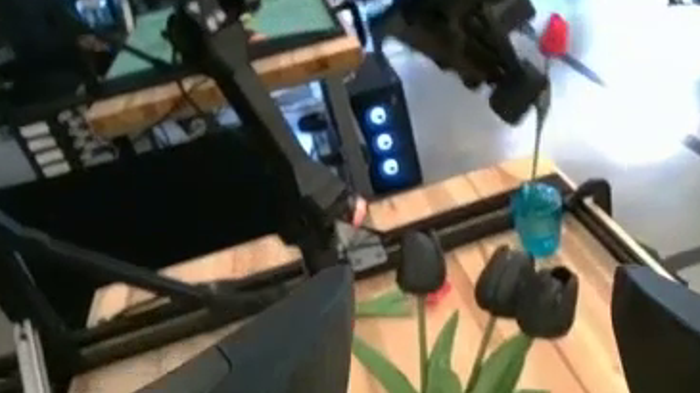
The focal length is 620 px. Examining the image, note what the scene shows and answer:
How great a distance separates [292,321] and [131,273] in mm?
826

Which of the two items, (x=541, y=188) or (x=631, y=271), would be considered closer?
(x=631, y=271)

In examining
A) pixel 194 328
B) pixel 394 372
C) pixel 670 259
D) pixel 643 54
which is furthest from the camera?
pixel 643 54

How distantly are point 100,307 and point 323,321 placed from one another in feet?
3.229

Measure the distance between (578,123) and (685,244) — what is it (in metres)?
1.201

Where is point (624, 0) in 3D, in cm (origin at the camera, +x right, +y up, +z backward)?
(197.3, 141.3, -423.3)

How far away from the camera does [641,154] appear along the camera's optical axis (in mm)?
2711

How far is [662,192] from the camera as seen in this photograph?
239.3 centimetres

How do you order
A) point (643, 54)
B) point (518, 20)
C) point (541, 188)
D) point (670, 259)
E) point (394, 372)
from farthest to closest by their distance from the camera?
point (643, 54)
point (670, 259)
point (541, 188)
point (518, 20)
point (394, 372)

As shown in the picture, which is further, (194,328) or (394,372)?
(194,328)

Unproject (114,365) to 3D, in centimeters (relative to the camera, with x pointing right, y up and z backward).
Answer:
(-32.9, -23.9, -94.0)

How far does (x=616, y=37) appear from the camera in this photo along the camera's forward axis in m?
3.909

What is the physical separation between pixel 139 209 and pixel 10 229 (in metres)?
0.873

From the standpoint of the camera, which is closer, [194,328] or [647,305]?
[647,305]

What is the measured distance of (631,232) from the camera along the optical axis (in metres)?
2.226

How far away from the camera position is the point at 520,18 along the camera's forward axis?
624 mm

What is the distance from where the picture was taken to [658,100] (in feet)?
10.263

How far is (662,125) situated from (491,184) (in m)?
2.256

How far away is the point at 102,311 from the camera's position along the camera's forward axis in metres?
0.984

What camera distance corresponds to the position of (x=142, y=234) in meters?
1.685

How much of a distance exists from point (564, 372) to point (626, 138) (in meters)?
2.479

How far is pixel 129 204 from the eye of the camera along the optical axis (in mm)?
1668

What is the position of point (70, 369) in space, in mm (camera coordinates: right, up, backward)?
(-372, -233, -901)
